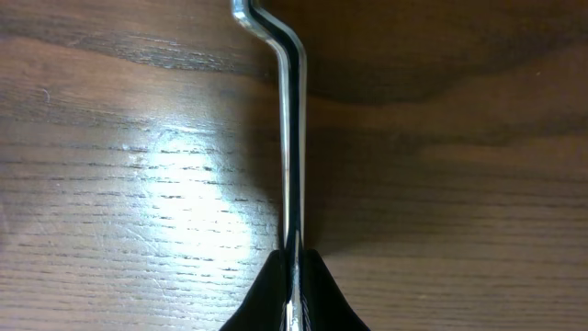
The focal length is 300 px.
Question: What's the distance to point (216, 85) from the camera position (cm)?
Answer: 7.9

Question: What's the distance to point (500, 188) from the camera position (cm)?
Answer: 9.2

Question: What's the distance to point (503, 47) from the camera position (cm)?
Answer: 7.5

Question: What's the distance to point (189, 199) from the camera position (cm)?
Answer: 9.3

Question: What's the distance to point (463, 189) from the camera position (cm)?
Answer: 9.2

